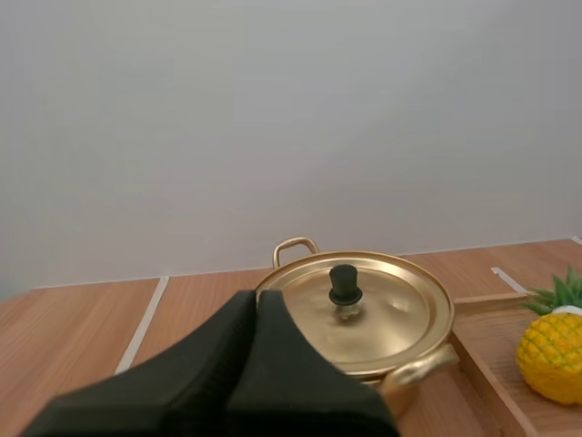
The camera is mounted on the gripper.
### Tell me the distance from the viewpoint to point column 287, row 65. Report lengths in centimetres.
41.4 cm

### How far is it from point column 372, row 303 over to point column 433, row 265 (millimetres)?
236 mm

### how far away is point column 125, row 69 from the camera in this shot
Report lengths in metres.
0.402 m

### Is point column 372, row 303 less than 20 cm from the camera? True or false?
false

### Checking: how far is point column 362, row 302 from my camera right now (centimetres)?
29.5 cm

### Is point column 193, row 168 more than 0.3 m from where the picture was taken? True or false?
true

